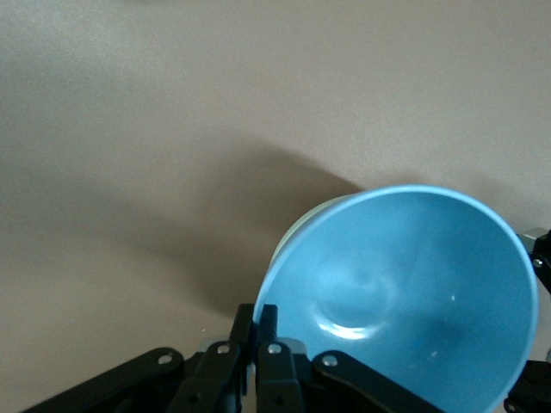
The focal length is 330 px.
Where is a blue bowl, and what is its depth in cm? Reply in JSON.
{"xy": [408, 279], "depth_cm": 19.8}
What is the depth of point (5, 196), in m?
0.22
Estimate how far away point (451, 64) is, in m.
0.24
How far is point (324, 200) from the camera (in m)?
0.25
